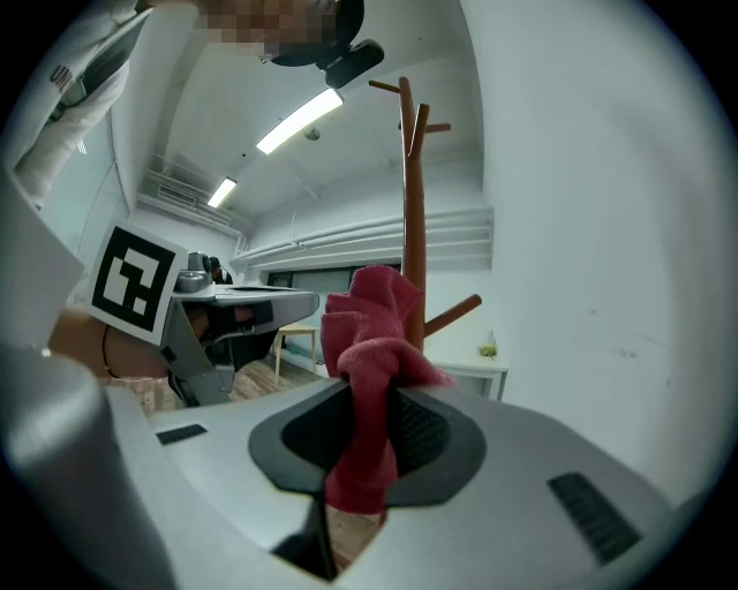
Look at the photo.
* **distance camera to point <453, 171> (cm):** 196.9
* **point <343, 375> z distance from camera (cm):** 9.2
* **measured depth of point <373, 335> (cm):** 9.8
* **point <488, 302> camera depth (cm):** 174.6
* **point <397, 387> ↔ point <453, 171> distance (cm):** 281.7
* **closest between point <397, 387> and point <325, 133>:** point <397, 387>
